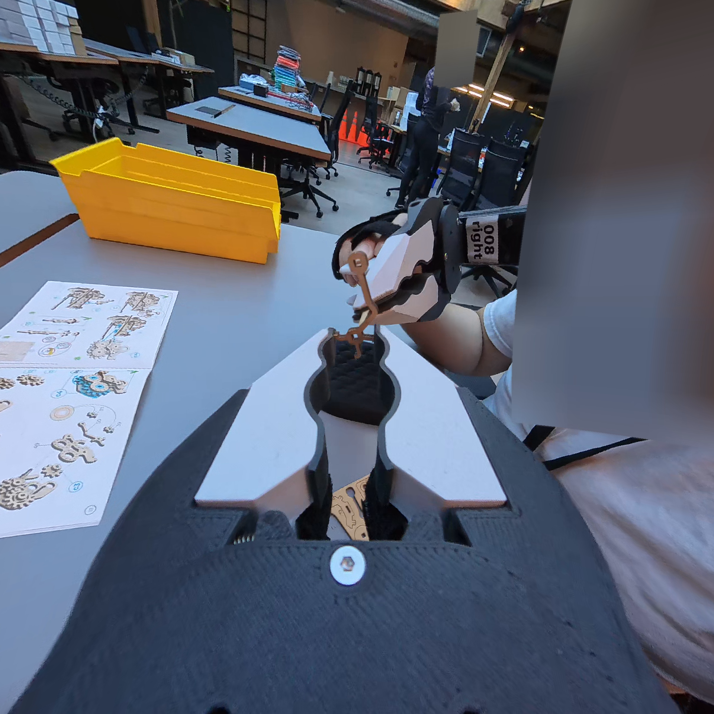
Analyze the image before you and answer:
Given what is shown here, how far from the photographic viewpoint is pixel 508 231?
0.237 metres

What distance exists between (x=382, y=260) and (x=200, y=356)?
0.852 ft

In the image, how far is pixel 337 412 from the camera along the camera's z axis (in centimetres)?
32.6

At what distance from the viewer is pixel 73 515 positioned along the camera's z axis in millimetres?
209

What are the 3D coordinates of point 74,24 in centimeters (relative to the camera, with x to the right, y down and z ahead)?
(-213.2, -251.1, 226.1)

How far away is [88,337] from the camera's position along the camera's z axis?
1.056ft

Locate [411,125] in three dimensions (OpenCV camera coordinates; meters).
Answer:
(0.722, -3.068, 3.970)

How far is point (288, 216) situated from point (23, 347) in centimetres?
289.2

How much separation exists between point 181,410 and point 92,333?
0.487ft

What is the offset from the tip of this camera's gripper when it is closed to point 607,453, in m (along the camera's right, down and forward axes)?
(0.224, 0.100, 0.114)

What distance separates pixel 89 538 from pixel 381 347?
243 millimetres

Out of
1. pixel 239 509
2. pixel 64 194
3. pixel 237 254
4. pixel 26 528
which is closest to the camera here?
pixel 239 509

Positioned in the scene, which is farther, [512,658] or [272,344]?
[272,344]

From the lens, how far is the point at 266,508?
6.4 cm

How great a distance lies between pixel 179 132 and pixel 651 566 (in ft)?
19.688

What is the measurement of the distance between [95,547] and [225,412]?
0.685 feet

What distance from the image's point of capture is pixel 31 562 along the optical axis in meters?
0.187

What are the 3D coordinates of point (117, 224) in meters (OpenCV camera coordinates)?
(-0.364, -0.202, 0.456)

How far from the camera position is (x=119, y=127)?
3828mm

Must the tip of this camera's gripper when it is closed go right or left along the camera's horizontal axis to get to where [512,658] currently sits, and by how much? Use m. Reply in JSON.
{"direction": "right", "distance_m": 0.022}

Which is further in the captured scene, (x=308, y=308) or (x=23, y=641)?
(x=308, y=308)

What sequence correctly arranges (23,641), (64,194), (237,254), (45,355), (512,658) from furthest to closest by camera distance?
(64,194) > (237,254) > (45,355) > (23,641) > (512,658)

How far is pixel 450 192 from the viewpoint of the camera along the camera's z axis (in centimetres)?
332.6

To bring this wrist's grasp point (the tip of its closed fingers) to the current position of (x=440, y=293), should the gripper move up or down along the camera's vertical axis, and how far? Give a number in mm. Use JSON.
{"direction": "up", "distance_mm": 38}

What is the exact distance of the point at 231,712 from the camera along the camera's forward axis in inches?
1.46

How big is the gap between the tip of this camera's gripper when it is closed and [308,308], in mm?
331

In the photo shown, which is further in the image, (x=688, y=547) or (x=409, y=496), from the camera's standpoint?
(x=688, y=547)
